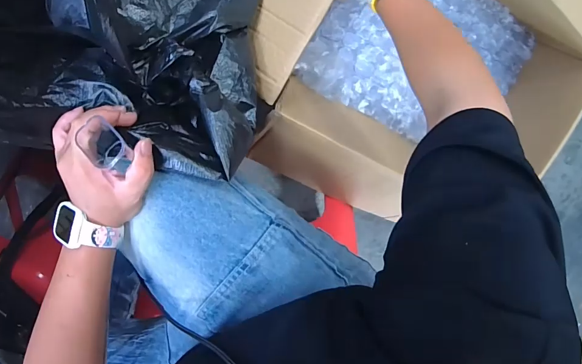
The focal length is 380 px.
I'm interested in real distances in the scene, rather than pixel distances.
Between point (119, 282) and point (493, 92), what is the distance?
0.76 meters

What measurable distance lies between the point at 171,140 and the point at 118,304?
503mm

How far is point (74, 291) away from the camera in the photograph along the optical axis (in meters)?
0.31

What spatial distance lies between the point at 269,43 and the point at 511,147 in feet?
1.06

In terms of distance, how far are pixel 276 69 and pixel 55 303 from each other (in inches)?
14.79

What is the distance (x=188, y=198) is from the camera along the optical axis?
0.37m

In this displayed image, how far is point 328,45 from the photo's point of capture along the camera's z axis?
25.27 inches

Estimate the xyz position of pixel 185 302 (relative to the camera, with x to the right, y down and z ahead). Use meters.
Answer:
(-0.122, 0.143, 0.412)

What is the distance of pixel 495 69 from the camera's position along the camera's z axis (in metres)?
0.68

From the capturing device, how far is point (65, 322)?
0.30 metres

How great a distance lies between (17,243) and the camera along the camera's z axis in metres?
0.62

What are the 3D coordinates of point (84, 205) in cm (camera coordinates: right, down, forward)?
(-20.0, 2.6, 32.5)

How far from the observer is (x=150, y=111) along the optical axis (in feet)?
1.28

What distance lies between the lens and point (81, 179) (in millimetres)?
304

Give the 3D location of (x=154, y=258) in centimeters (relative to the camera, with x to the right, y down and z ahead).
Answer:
(-14.6, 8.5, 38.2)

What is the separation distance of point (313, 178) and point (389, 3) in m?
0.32

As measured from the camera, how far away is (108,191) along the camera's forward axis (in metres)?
0.32
